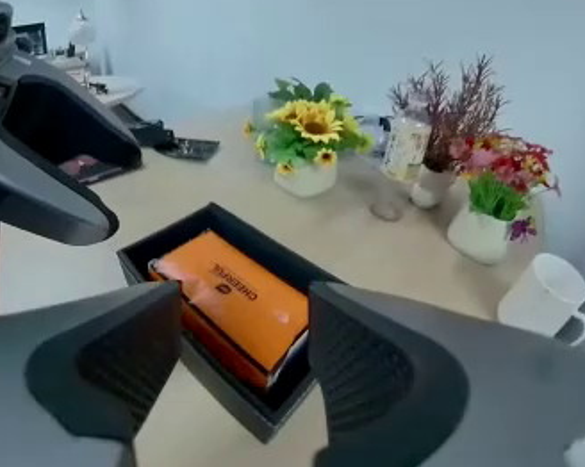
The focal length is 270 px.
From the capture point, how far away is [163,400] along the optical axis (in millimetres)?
234

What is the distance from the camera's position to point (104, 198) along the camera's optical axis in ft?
1.424

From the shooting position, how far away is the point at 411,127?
37.7 centimetres

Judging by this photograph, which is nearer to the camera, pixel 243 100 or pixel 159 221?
pixel 159 221

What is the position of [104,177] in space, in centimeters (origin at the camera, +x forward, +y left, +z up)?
(47.3, 39.1, 10.0)

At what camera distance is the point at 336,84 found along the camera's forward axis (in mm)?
895

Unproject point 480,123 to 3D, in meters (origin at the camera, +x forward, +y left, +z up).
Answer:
(0.380, -0.313, 0.157)

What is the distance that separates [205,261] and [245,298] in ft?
0.184

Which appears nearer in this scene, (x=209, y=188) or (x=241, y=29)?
(x=209, y=188)

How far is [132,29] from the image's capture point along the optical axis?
1779 millimetres

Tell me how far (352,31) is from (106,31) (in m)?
3.545

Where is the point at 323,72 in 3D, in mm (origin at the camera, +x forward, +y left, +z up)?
(900, -136, 597)

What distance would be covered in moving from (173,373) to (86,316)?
0.234 m

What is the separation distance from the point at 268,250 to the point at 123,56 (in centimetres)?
321.2

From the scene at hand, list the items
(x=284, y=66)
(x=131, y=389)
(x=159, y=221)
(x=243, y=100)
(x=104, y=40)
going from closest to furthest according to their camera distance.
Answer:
(x=131, y=389) < (x=159, y=221) < (x=284, y=66) < (x=243, y=100) < (x=104, y=40)

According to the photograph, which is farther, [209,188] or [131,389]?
[209,188]

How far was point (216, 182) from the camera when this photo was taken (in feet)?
1.703

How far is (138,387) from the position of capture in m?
0.077

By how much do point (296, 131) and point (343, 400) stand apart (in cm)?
40.7

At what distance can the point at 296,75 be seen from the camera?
98.8cm

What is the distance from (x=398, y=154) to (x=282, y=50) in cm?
88.2

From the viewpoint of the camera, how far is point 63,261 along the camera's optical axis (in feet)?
1.027

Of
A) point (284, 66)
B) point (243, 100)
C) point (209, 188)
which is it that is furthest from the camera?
point (243, 100)
